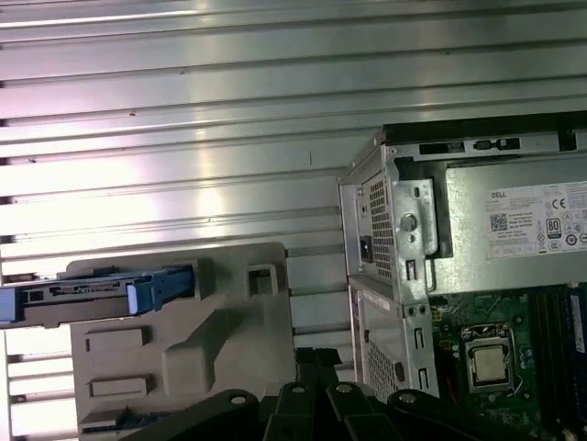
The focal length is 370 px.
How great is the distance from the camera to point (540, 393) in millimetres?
358

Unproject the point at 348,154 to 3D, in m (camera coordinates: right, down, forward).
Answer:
(0.058, -0.073, 0.376)

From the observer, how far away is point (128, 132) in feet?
1.23

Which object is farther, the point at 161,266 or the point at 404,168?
the point at 161,266

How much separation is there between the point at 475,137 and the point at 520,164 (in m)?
0.04

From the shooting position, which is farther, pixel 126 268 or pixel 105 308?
pixel 126 268

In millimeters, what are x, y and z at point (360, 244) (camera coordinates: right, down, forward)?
(66, 18, 347)

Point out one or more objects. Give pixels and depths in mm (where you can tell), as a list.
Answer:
- holder (212, 341)
- disk (93, 294): 214 mm

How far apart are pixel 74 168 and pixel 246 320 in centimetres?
23.5

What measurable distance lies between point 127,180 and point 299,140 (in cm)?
18.2

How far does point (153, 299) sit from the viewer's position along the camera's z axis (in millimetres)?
221

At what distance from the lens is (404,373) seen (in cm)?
20.9

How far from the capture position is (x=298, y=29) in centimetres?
38.0

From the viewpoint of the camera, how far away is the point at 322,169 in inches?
14.79

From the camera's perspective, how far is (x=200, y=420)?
96mm

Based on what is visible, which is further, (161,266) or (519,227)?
(161,266)

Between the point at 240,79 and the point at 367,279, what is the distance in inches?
9.45

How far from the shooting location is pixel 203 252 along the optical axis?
1.202ft
